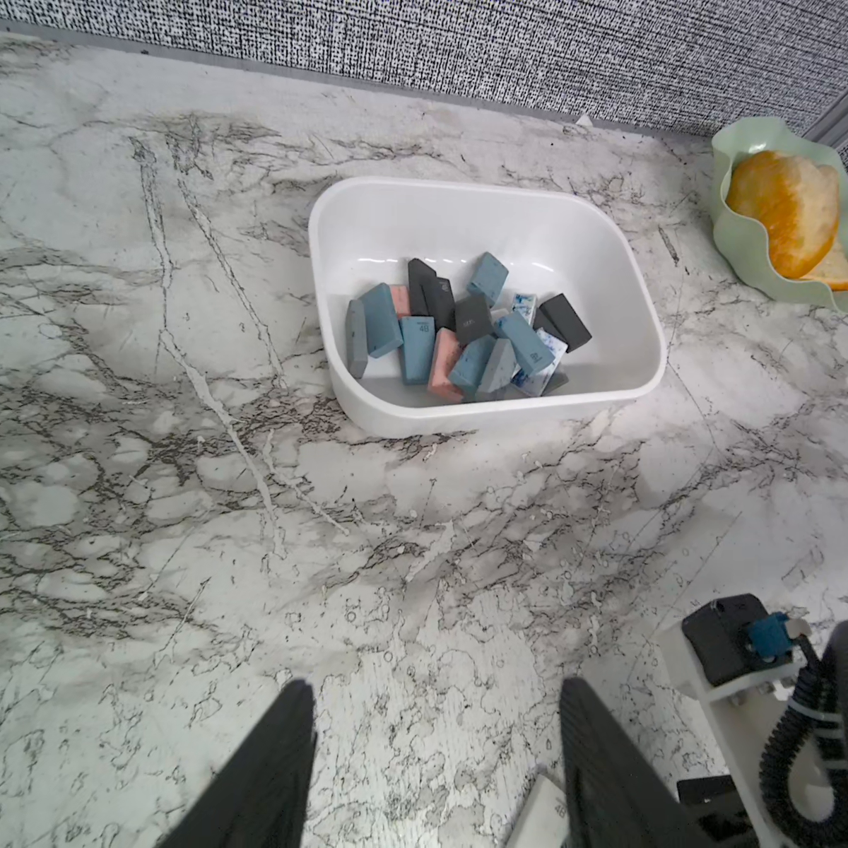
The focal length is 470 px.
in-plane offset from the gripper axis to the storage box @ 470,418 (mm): 26 to the right, then 35 down
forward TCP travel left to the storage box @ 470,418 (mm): 196
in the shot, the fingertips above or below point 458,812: above
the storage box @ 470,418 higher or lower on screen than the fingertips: higher
